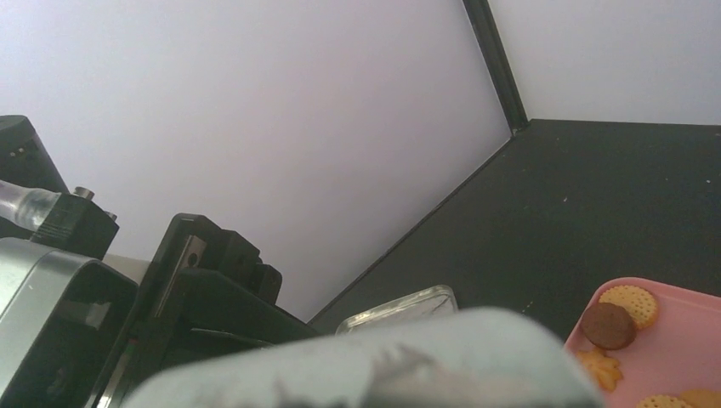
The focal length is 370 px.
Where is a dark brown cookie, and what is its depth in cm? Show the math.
Position in the image: (607, 322)
Edge pixels: (592, 343), (625, 310)
Size in the image = √((625 − 592)² + (343 − 310)²) = 47 px
Actual size ≈ 4.4 cm
Depth = focal length × actual size ÷ size in the image = 370 × 4.4 ÷ 47 = 34.6 cm
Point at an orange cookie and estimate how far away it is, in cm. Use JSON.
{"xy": [629, 297], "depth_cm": 36.7}
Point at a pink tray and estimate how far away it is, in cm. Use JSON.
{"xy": [669, 360], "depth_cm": 32.1}
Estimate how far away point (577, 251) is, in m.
0.456
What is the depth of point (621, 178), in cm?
50.9
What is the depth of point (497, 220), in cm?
57.4
